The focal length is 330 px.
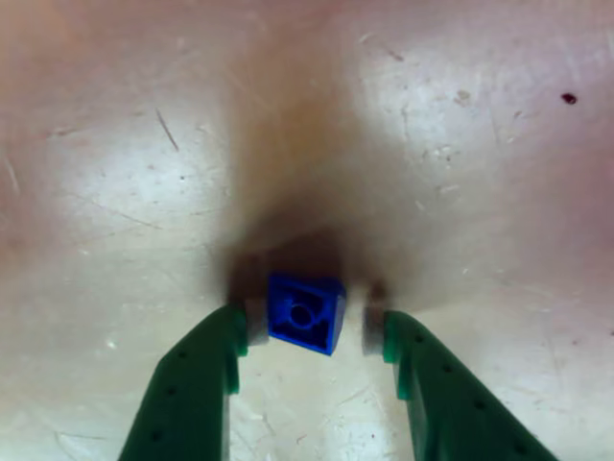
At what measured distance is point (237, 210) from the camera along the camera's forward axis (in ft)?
0.375

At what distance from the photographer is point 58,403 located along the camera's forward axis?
0.492ft

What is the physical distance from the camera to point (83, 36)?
0.094 meters

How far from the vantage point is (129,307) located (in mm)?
130

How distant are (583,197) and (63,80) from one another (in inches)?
6.67

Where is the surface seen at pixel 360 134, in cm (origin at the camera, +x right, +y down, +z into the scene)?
(1.7, -3.1, 10.4)

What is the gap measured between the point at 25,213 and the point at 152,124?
0.189ft

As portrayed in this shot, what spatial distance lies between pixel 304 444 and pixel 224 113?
150mm

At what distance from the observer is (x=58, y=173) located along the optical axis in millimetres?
110

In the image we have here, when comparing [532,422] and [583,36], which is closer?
[583,36]

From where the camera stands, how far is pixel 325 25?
9.2cm

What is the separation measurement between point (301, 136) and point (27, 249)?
10.7 cm

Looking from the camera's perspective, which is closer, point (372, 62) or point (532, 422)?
point (372, 62)

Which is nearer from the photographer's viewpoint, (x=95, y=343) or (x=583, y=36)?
(x=583, y=36)

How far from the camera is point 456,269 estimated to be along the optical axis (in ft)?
0.401

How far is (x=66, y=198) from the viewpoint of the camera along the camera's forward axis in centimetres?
11.3

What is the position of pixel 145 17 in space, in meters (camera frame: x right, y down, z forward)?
(-0.044, -0.060, 0.092)

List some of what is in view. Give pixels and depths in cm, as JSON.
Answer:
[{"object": "small blue Lego brick", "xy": [305, 314], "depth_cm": 12.2}, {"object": "pale worktop", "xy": [460, 172], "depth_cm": 10.8}]
